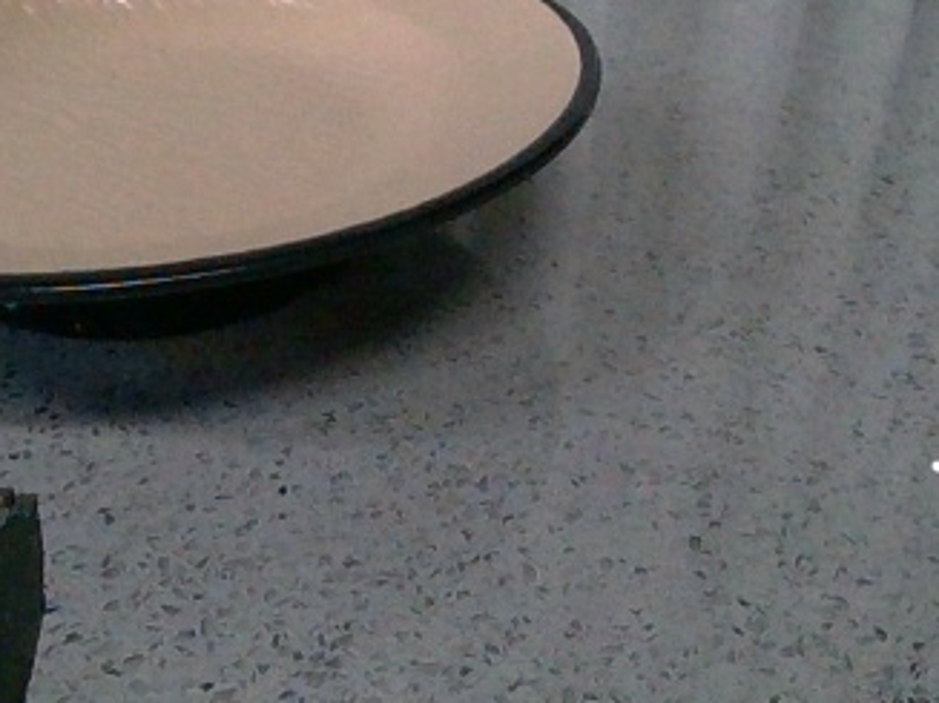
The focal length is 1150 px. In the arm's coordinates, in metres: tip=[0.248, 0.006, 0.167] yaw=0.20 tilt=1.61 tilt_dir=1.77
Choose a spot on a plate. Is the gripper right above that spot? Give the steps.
Plate: at (104, 96)
Going straight down, the gripper lands: below the image
Error right in the image: about -0.091 m
Error up in the image: about 0.231 m
Image right, in the arm's axes = (cos(yaw), sin(yaw)) = (cos(0.20), sin(0.20)) = (0.980, 0.199)
Image up, in the arm's axes = (-sin(yaw), cos(yaw)) = (-0.199, 0.980)
Move = error right * image right + error up * image up = -0.091 * (0.980, 0.199) + 0.231 * (-0.199, 0.980) = (-0.135, 0.208) m
Target = tip + move = (0.248, 0.006) + (-0.135, 0.208) = (0.113, 0.214) m
Distance to move = sqrt((-0.135)^2 + 0.208^2) = 0.248 m
Lined up (within 0.02 m)? 0.248 >= 0.02, so no
